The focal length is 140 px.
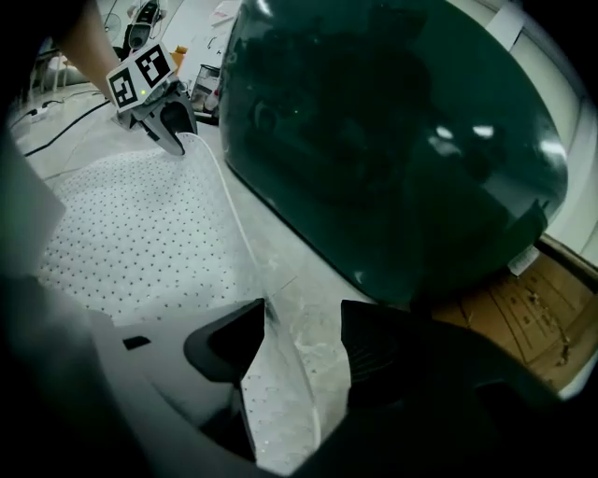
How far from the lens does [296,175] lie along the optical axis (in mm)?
272

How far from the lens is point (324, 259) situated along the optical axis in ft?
1.129

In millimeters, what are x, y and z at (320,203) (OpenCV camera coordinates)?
(38, -56, 274)

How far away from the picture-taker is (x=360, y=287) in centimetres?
32.9

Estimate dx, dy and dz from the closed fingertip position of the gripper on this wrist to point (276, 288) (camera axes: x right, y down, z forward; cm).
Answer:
(-3.4, 3.9, 11.7)

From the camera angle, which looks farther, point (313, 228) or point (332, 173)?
point (313, 228)

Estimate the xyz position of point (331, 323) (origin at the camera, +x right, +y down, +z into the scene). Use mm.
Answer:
(56, 167, 231)

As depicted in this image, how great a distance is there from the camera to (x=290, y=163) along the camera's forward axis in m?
0.265

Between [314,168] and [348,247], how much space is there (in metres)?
0.173

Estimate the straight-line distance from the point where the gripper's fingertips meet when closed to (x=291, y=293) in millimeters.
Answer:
137

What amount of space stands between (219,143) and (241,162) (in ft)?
0.835

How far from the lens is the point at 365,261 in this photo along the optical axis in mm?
286

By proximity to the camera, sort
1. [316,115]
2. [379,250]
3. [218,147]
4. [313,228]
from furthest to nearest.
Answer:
1. [218,147]
2. [313,228]
3. [379,250]
4. [316,115]

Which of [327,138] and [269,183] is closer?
[327,138]

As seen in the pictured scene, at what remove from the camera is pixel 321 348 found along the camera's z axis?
18.9 centimetres

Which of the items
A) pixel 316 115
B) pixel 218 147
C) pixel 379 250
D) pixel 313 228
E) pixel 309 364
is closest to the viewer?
pixel 309 364

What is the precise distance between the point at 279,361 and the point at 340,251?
23.3cm

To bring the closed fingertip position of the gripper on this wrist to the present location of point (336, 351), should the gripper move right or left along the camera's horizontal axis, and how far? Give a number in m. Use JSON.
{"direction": "right", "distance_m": 0.069}

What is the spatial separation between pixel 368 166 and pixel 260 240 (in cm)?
23.1

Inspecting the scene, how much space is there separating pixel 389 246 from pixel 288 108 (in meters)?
0.317

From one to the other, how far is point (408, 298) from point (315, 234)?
0.285m

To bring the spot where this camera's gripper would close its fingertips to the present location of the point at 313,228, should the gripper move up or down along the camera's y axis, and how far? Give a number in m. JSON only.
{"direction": "up", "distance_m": 0.062}

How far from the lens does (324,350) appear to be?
7.44 inches

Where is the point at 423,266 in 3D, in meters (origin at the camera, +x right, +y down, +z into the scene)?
(0.238, 0.066, 0.220)

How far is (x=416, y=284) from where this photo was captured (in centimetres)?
24.8

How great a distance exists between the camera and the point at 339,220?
269 millimetres
